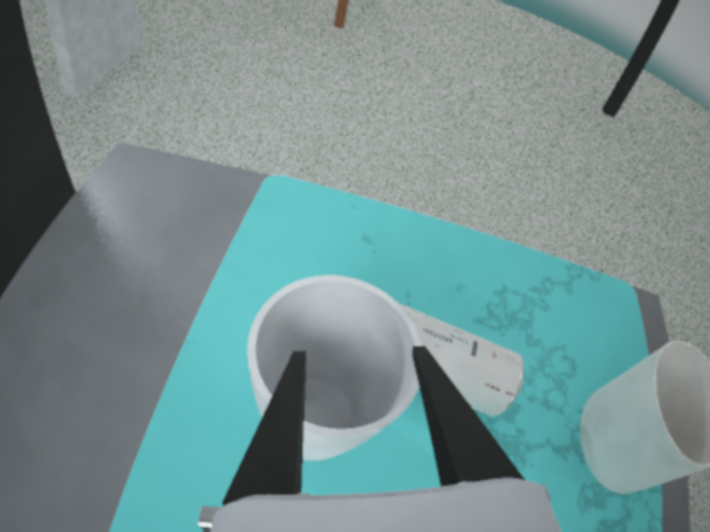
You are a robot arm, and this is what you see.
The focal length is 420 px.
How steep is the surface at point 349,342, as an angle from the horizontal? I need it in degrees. Approximately 86 degrees
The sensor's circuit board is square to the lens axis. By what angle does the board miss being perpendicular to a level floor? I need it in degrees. Approximately 52 degrees
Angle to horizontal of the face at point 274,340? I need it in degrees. Approximately 87 degrees
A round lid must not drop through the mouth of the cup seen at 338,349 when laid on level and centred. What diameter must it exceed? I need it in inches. Approximately 3.0 inches
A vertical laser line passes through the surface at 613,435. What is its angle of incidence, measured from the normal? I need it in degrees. Approximately 90 degrees
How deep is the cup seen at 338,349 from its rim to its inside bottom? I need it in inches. Approximately 4.7 inches
